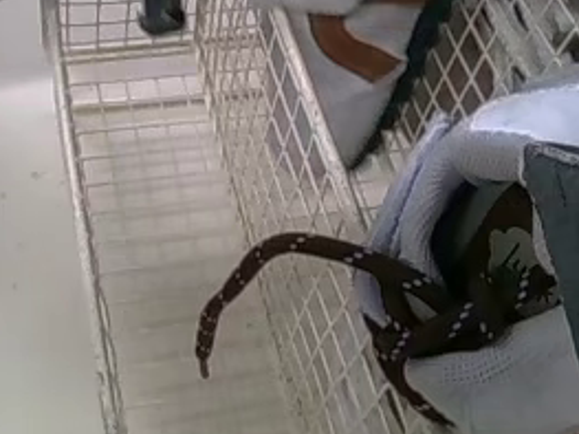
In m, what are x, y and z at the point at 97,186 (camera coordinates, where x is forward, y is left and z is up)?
(0.377, 0.086, 0.014)

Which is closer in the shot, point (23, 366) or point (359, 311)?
point (359, 311)

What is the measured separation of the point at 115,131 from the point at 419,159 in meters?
0.244

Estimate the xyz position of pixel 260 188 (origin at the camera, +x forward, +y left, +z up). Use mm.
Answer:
(382, 14, 13)

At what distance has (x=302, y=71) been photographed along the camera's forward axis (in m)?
0.238

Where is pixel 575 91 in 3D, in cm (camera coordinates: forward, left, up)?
(14.8, -4.7, 2.1)

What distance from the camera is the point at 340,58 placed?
254 mm

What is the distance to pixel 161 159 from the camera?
1.279ft

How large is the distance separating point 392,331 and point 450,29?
154mm

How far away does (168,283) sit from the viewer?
360 millimetres

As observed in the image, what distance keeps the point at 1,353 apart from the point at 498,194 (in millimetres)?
233

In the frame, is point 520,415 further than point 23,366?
No

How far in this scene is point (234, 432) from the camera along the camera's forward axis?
0.334 meters

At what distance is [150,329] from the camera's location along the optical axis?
1.142 feet

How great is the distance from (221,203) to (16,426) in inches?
5.07

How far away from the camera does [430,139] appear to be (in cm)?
17.3

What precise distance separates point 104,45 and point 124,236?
0.109m

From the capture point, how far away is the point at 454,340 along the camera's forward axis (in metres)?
0.167

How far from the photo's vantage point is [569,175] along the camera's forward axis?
10.0cm
